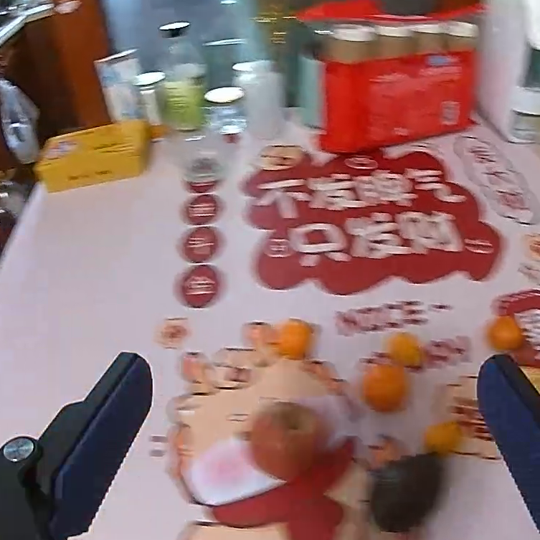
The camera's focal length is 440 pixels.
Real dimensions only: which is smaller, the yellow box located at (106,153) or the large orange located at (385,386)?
The large orange

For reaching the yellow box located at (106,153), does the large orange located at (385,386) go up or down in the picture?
Up

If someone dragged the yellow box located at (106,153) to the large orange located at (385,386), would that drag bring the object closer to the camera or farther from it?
Closer

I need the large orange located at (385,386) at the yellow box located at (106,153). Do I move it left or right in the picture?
Left

